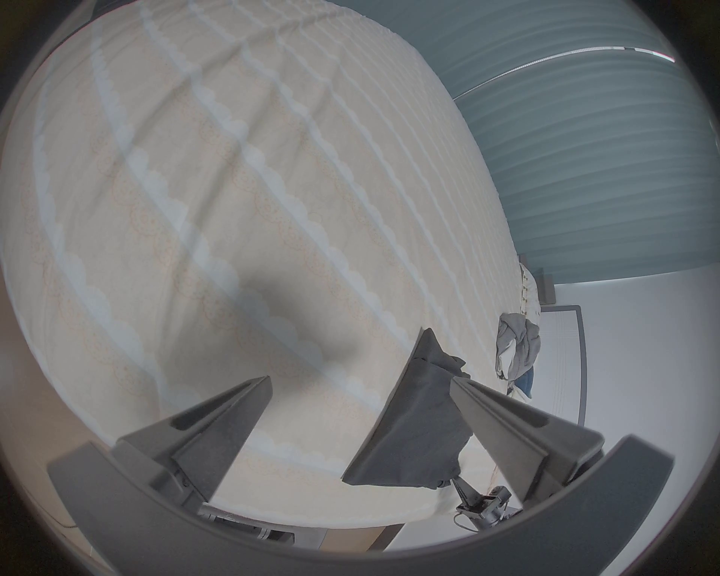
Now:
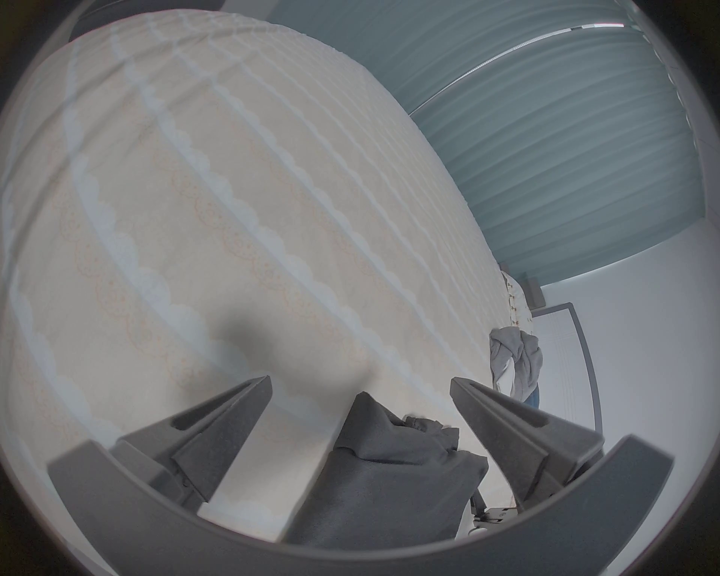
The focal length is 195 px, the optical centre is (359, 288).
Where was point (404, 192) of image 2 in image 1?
[453, 193]
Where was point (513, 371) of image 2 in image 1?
[514, 350]
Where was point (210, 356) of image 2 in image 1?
[367, 301]
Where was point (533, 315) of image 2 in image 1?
[542, 310]
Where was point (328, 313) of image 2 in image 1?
[414, 282]
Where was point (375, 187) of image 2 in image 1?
[437, 192]
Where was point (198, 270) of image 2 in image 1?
[360, 251]
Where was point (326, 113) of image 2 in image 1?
[404, 121]
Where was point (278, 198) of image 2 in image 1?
[390, 205]
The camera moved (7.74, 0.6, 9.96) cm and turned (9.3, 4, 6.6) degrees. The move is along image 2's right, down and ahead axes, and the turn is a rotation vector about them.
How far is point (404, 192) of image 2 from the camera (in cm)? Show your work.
In image 1: (453, 193)
Lens distortion: too large to triangulate
Depth by eye ≈ 31.9 cm
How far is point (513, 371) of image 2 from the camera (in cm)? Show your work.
In image 1: (514, 350)
Lens distortion: too large to triangulate
Depth by eye ≈ 40.8 cm
